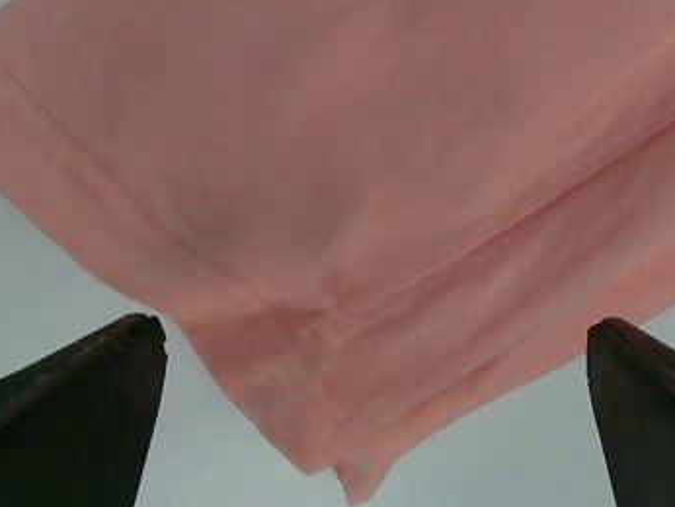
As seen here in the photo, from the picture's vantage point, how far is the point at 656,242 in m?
0.218

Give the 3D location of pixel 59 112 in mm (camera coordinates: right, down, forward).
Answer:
(-68, -35, 193)

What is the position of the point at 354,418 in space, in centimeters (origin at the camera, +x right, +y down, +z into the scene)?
(0.6, 5.2, 24.2)

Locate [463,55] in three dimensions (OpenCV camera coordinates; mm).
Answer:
(32, -50, 190)

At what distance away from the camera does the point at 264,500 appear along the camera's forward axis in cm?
28.8

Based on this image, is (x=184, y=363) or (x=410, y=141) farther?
(x=184, y=363)

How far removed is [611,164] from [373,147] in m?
0.066

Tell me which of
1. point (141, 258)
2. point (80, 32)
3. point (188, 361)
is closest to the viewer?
point (80, 32)

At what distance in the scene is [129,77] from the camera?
191 mm

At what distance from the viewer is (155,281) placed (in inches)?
8.49

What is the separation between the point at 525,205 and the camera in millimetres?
210

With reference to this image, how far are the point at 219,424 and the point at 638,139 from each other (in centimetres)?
16.5

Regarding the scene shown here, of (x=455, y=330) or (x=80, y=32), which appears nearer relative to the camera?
(x=80, y=32)

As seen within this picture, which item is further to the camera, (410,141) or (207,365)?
(207,365)

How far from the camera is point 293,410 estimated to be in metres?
0.234

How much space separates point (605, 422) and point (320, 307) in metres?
0.105

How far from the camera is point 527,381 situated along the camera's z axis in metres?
0.249

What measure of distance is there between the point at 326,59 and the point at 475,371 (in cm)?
11.0

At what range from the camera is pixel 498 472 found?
28.5 cm

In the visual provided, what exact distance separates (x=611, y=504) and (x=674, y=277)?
11.6cm

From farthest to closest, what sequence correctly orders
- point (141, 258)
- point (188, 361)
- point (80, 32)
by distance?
point (188, 361)
point (141, 258)
point (80, 32)

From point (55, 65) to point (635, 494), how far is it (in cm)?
15.9

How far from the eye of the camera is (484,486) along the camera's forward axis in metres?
0.289
